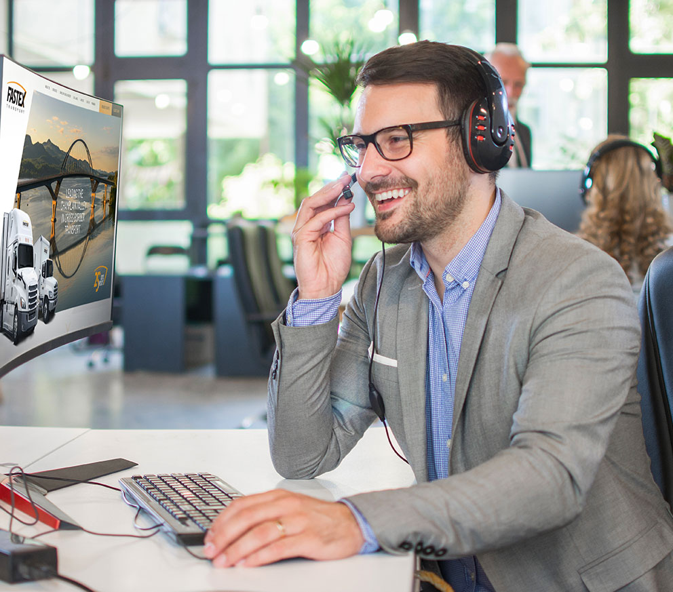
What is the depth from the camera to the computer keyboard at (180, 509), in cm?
95.4
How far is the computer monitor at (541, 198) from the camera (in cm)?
263.1
